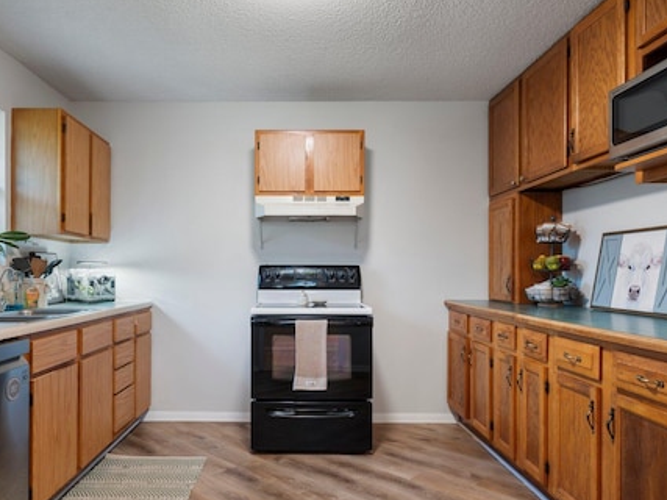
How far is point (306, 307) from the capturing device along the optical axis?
3056mm

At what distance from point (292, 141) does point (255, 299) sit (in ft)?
3.84

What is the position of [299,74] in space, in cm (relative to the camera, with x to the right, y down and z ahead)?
(-24, -112, 299)

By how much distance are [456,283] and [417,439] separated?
3.85 ft

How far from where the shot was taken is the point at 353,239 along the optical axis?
3468mm

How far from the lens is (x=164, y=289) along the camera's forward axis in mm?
3312

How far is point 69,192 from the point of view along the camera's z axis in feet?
8.59

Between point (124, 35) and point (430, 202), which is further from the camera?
point (430, 202)

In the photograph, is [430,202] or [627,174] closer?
[627,174]

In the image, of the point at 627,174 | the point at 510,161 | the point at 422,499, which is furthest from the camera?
the point at 510,161

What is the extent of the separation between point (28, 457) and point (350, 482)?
153 centimetres

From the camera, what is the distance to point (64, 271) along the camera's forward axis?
313cm

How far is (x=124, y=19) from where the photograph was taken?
226 centimetres

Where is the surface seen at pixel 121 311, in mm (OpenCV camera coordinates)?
(-1284, 373, 2617)

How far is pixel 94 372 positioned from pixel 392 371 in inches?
81.1

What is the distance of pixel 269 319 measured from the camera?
2.76 metres

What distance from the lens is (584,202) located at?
301cm

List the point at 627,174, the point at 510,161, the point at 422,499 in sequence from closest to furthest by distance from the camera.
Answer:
the point at 422,499 < the point at 627,174 < the point at 510,161

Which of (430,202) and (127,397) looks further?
(430,202)

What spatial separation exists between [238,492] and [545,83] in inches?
110

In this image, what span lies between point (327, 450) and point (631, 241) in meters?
2.03

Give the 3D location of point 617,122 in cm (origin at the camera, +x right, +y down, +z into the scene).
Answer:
(119, -53, 211)

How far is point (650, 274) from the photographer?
7.82ft
